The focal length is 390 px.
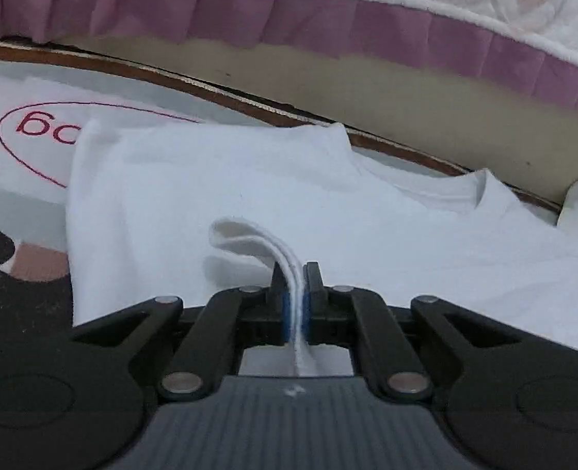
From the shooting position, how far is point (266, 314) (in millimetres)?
103

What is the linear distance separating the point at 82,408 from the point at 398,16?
29.3 cm

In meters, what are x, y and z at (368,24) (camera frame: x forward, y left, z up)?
(0.250, -0.060, 0.155)

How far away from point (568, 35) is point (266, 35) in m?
0.268

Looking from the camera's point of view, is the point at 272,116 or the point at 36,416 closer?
the point at 36,416

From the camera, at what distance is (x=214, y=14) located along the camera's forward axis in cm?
24.4

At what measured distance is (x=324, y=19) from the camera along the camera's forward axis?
249mm

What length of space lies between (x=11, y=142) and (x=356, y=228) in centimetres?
23.3

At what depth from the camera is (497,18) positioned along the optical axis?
9.44 inches

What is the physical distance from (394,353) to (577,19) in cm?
34.7

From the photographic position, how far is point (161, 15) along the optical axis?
0.241 meters

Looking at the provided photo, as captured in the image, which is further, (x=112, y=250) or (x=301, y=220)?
(x=301, y=220)

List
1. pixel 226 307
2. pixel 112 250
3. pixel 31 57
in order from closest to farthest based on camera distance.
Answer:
1. pixel 226 307
2. pixel 112 250
3. pixel 31 57

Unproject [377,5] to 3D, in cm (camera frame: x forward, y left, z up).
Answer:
(23.9, -6.5, 16.6)

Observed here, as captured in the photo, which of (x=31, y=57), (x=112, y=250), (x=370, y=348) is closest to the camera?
(x=370, y=348)

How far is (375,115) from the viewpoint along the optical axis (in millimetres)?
326

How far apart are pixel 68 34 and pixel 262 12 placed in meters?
0.161

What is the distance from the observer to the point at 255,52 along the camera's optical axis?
10.89 inches

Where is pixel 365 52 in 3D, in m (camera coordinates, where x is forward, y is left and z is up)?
(0.266, -0.059, 0.139)

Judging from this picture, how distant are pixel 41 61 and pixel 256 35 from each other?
0.584 ft

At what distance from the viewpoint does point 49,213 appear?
7.07 inches

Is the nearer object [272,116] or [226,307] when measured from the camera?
[226,307]

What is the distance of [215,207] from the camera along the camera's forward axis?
0.212 m
